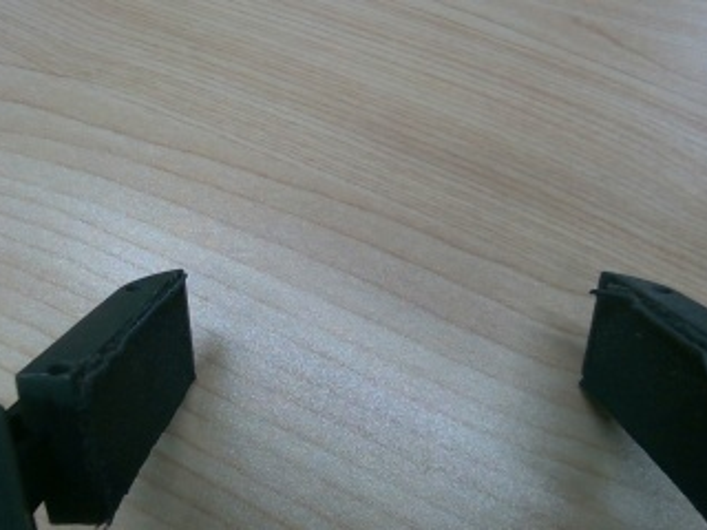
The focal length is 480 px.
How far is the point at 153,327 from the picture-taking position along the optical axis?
0.072 meters

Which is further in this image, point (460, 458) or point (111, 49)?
point (111, 49)

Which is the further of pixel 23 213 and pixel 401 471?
pixel 23 213

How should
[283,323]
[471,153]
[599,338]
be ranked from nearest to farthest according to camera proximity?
[599,338]
[283,323]
[471,153]

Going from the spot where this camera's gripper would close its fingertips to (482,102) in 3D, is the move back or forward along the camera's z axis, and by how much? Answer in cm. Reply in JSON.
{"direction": "forward", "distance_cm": 2.4}

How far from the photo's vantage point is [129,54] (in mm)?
144

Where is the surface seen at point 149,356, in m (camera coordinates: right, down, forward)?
(-0.030, 0.014, 0.070)

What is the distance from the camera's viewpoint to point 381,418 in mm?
95

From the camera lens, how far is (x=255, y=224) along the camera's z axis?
4.57 inches

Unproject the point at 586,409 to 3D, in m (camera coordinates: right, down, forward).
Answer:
(0.047, 0.029, 0.097)

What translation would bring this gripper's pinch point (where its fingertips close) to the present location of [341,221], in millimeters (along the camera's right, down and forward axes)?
(-10, -17, 4)

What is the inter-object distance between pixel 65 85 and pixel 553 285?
0.144 m

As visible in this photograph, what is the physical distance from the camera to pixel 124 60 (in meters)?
0.143

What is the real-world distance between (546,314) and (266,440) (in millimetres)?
65

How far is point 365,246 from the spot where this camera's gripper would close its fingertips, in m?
0.012

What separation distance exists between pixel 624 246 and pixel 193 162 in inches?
4.29

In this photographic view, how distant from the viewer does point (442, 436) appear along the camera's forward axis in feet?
0.308

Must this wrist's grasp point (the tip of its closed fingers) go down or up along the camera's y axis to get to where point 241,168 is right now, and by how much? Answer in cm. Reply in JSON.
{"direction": "up", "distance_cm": 3.1}

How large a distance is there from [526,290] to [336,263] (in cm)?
4.3

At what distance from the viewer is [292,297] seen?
107 mm

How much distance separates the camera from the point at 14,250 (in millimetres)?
112

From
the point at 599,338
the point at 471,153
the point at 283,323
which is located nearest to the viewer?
the point at 599,338

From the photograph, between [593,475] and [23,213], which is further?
[23,213]

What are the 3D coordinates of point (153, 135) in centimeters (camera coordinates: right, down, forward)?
(-5.4, -3.5, 12.9)

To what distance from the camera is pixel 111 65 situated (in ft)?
0.466

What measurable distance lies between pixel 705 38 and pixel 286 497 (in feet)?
0.583
